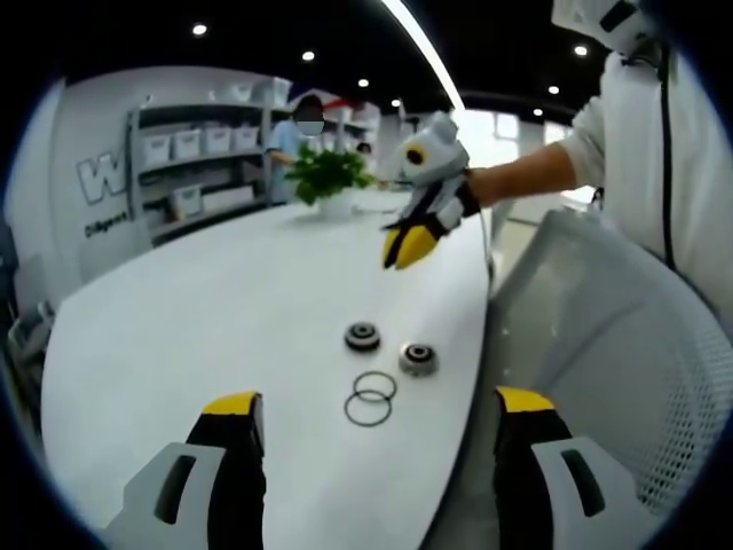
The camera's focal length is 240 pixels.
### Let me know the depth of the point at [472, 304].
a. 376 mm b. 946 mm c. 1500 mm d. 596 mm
a.

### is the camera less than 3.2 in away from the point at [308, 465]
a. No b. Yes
a.

